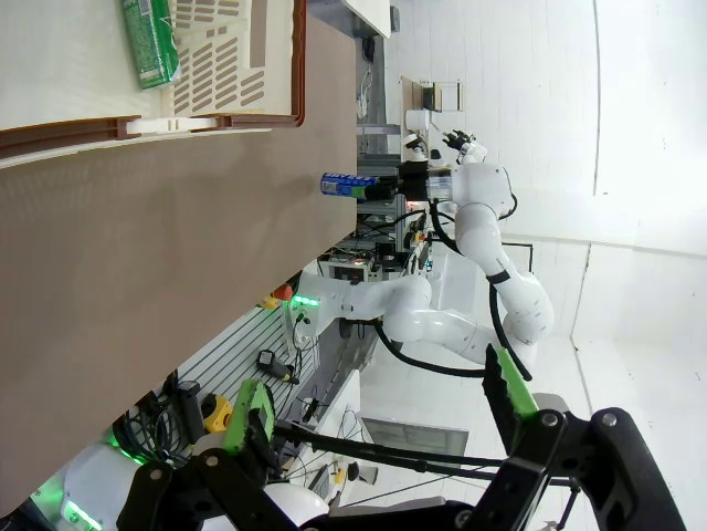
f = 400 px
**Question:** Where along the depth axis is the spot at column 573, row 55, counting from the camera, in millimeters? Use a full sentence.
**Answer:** The spot at column 573, row 55 sits 3393 mm from the camera.

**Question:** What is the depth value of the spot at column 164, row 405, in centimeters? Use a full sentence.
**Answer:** Along the camera's viewing axis, the spot at column 164, row 405 is 65.8 cm out.

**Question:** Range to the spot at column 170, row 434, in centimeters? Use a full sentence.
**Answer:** The spot at column 170, row 434 sits 66.6 cm from the camera.

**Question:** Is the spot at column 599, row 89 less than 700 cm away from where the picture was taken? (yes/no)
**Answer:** Yes.

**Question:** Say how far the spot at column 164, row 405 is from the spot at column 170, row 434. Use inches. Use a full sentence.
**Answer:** The spot at column 164, row 405 and the spot at column 170, row 434 are 2.4 in apart.

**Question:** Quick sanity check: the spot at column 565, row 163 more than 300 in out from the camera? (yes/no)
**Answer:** No.

